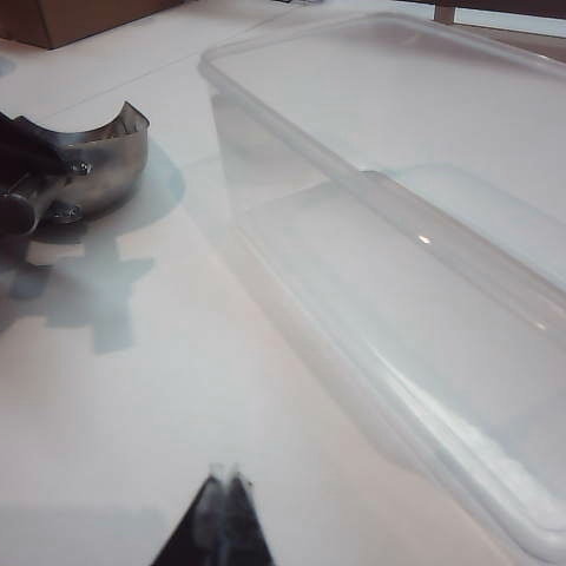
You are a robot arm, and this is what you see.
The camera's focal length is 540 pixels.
Q1. Quick sanity check: is the scoop located at 105,164 closer than 15 cm to the end effector tips?
A1. No

